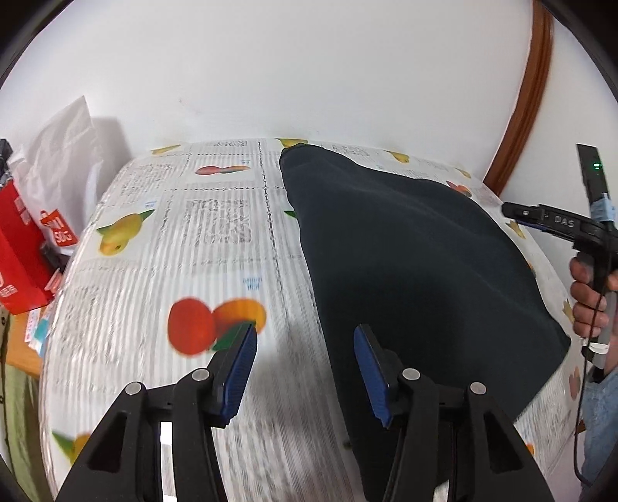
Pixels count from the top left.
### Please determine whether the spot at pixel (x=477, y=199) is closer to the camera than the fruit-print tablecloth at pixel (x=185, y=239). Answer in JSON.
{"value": false}

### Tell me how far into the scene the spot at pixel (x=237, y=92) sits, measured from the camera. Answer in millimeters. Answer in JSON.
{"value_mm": 328}

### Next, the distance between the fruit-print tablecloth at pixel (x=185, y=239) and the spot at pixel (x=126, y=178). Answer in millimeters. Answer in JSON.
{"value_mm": 208}

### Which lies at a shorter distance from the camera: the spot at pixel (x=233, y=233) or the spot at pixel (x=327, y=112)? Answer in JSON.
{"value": "spot at pixel (x=233, y=233)"}

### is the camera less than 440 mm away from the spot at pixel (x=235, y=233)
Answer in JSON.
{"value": true}

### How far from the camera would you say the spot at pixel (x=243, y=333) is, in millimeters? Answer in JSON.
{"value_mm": 104}

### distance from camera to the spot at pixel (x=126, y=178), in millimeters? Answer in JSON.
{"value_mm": 282}

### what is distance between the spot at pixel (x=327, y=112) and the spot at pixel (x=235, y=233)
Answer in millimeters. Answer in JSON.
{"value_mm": 330}

